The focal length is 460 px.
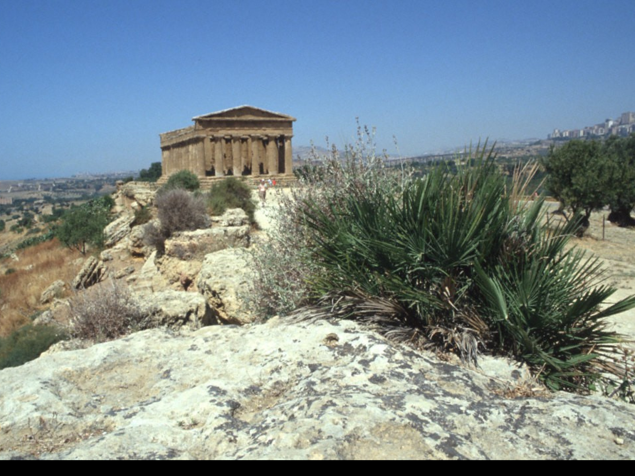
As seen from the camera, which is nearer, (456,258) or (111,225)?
(456,258)

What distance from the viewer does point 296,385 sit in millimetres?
2409

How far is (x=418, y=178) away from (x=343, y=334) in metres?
1.66

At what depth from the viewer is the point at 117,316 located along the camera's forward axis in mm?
4895

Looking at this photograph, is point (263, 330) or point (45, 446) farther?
point (263, 330)

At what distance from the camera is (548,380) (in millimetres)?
2653

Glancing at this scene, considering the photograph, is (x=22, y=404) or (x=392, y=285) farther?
(x=392, y=285)

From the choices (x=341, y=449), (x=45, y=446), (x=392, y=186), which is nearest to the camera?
(x=341, y=449)

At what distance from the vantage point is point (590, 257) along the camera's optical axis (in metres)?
3.58

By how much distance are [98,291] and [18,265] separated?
1907cm

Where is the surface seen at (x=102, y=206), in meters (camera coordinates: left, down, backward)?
(10.68, -1.58, -22.66)

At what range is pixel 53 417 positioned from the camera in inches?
87.2

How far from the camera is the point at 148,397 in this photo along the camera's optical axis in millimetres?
2514

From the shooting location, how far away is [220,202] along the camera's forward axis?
15359 millimetres

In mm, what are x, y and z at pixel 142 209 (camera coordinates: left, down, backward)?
(6362, -1039, -16576)

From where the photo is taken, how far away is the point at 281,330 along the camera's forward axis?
322 cm

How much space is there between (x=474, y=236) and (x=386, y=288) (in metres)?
0.72

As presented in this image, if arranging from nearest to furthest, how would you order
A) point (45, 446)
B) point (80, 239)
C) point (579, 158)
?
1. point (45, 446)
2. point (80, 239)
3. point (579, 158)

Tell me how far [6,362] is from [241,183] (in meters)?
15.4

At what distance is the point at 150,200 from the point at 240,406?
20957 mm

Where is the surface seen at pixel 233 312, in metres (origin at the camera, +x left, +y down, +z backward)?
(0.98, 0.88, -5.39)

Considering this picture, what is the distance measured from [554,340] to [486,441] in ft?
4.71

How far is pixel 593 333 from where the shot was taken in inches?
117
